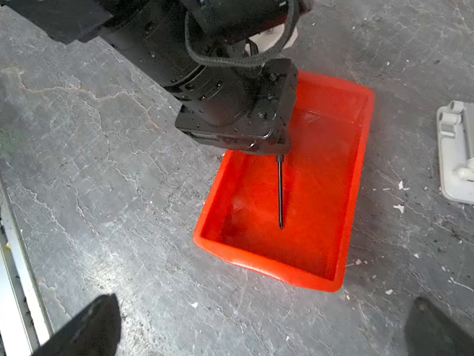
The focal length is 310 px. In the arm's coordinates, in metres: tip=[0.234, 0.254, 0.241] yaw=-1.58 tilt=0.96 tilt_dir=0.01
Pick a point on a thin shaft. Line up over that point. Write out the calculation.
Thin shaft: pixel (279, 192)
Where the gripper would land: (268, 308)
Error right in the picture ≈ 0.013 m
Error up in the picture ≈ 0.101 m
Picture right, in the arm's axes = (cos(yaw), sin(yaw)) = (cos(-1.58), sin(-1.58)) = (-0.009, -1.000)
Picture up, in the arm's axes = (-sin(yaw), cos(yaw)) = (1.000, -0.009)
Move = error right * picture right + error up * picture up = 0.013 * (-0.009, -1.000) + 0.101 * (1.000, -0.009) = (0.101, -0.014) m
New position = tip + move = (0.234, 0.254) + (0.101, -0.014) = (0.335, 0.240) m
Distance to move = sqrt(0.101^2 + (-0.014)^2) = 0.102 m
Lined up before moving (within 0.02 m)? 0.102 >= 0.02, so no
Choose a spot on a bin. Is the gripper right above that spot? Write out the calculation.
Bin: pixel (270, 268)
Where the gripper would land: (268, 308)
Error right in the picture ≈ 0.003 m
Error up in the picture ≈ 0.028 m
Picture right, in the arm's axes = (cos(yaw), sin(yaw)) = (cos(-1.58), sin(-1.58)) = (-0.009, -1.000)
Picture up, in the arm's axes = (-sin(yaw), cos(yaw)) = (1.000, -0.009)
Move = error right * picture right + error up * picture up = 0.003 * (-0.009, -1.000) + 0.028 * (1.000, -0.009) = (0.028, -0.003) m
New position = tip + move = (0.234, 0.254) + (0.028, -0.003) = (0.262, 0.251) m
Distance to move = sqrt(0.028^2 + (-0.003)^2) = 0.028 m
Lined up (within 0.02 m)? 0.028 >= 0.02, so no
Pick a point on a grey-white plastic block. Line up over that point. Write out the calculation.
Grey-white plastic block: pixel (471, 153)
Where the gripper would land: (268, 308)
Error right in the picture ≈ 0.219 m
Error up in the picture ≈ 0.135 m
Picture right, in the arm's axes = (cos(yaw), sin(yaw)) = (cos(-1.58), sin(-1.58)) = (-0.009, -1.000)
Picture up, in the arm's axes = (-sin(yaw), cos(yaw)) = (1.000, -0.009)
Move = error right * picture right + error up * picture up = 0.219 * (-0.009, -1.000) + 0.135 * (1.000, -0.009) = (0.133, -0.220) m
New position = tip + move = (0.234, 0.254) + (0.133, -0.220) = (0.367, 0.034) m
Distance to move = sqrt(0.133^2 + (-0.220)^2) = 0.257 m
Lined up before moving (within 0.02 m)? 0.257 >= 0.02, so no
